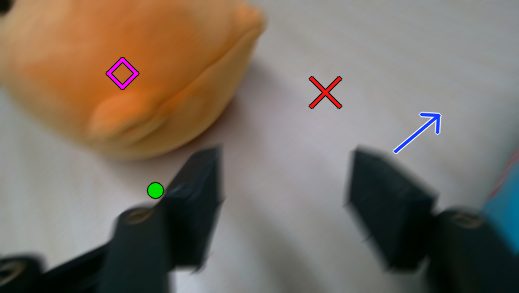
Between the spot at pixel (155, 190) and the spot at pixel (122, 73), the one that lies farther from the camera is the spot at pixel (155, 190).
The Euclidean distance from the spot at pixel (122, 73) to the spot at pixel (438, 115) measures 191 mm.
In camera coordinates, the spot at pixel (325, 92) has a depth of 197 mm.
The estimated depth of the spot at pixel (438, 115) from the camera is 178 mm.
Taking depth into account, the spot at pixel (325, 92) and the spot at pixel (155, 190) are 135 mm apart.
